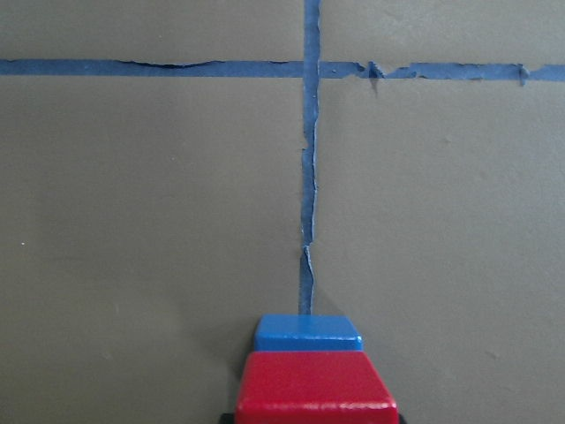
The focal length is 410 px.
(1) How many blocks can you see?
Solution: Two
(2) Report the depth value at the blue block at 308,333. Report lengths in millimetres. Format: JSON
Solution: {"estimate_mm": 194}
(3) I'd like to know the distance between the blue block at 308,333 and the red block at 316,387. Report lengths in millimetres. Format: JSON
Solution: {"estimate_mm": 49}
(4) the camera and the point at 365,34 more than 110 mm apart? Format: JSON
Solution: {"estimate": true}
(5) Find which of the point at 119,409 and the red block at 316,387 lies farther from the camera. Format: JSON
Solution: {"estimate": "point at 119,409"}
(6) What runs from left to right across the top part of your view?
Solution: A strip of blue tape
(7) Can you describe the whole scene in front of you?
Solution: I see a plain grey-brown surface with worn blue tape lines crossing near the top. At the bottom centre there is a red block, with a blue block just beyond it at the end of the vertical tape line.
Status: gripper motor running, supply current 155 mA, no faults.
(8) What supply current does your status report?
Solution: 155 mA
